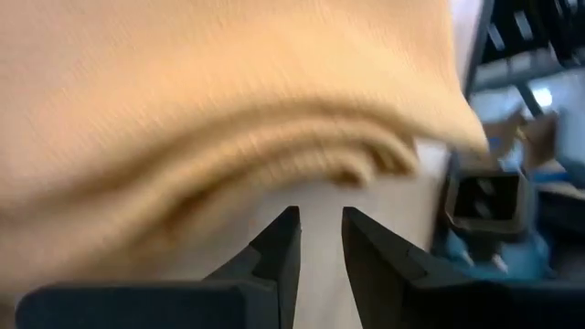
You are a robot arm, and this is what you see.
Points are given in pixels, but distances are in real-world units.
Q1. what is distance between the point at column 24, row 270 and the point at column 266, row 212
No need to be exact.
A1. ~0.08 metres

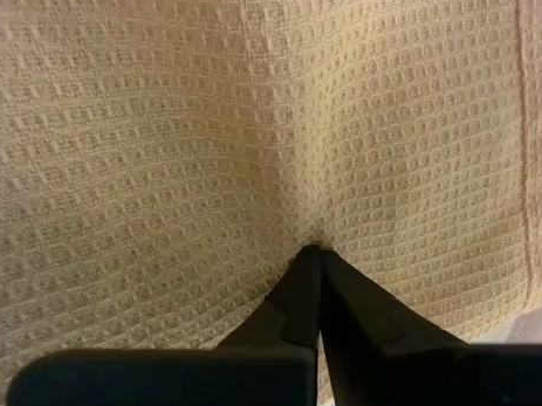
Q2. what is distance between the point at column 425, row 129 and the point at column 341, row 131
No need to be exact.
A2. ~0.03 metres

